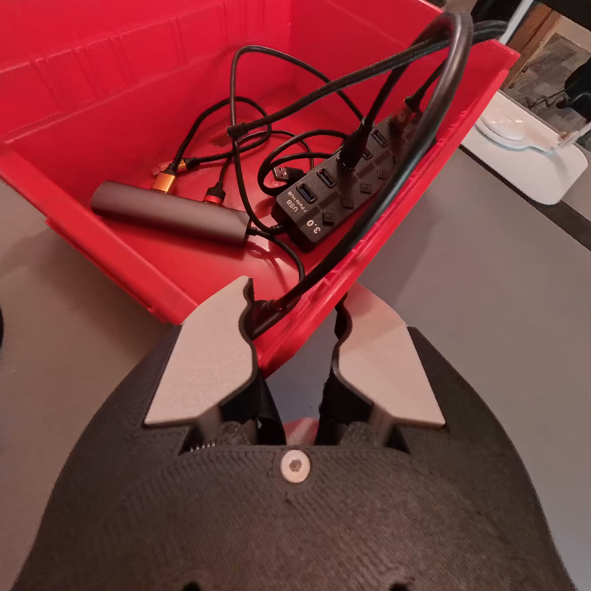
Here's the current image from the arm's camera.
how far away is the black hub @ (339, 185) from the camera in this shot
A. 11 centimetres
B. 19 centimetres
B.
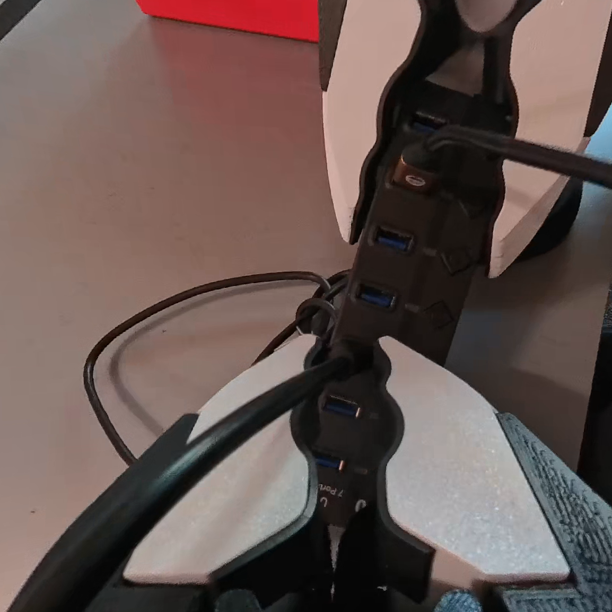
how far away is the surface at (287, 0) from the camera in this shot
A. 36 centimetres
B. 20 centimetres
A.
